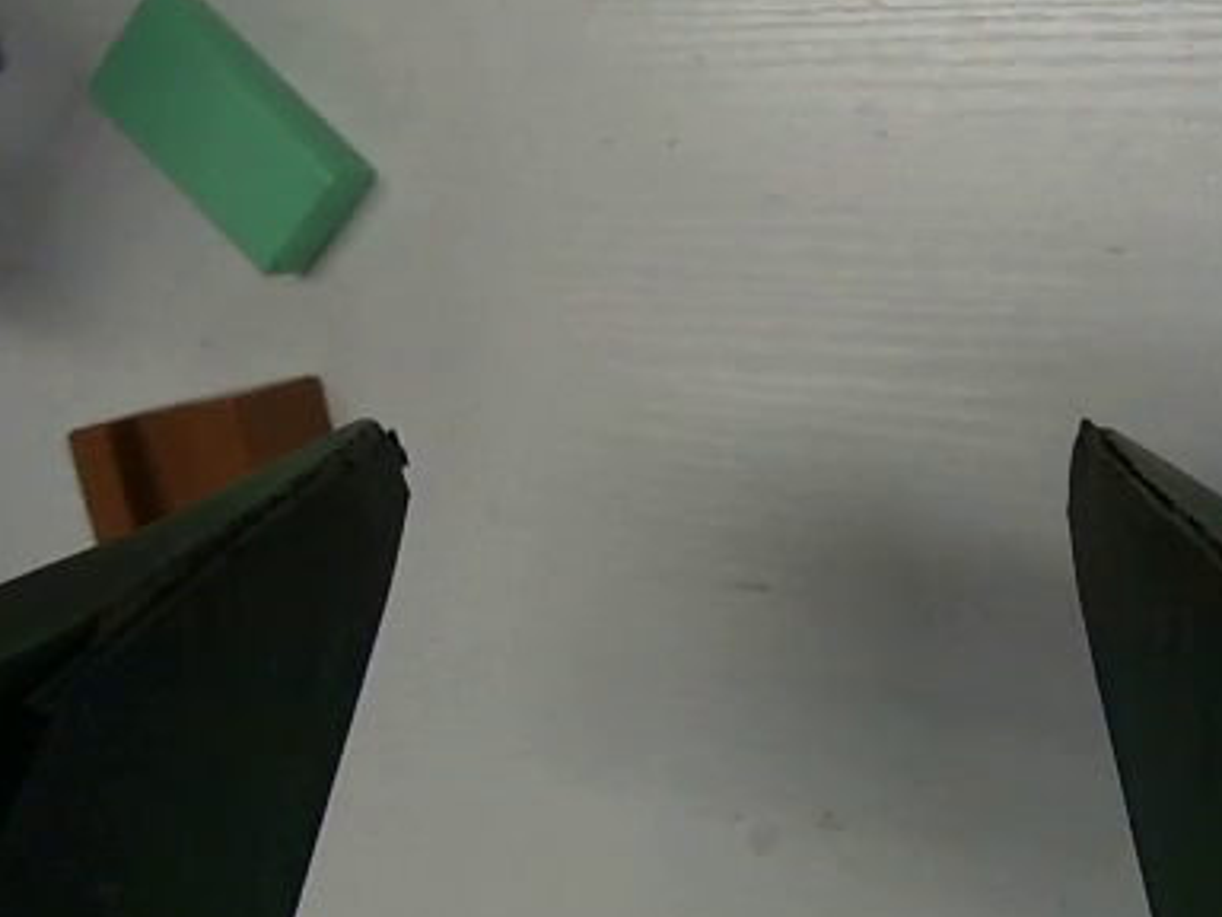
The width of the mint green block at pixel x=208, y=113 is three centimetres.
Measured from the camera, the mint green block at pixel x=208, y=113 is twenty-six centimetres away.
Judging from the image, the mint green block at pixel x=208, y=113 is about six centimetres long.
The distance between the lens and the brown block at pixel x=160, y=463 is twenty-seven centimetres.
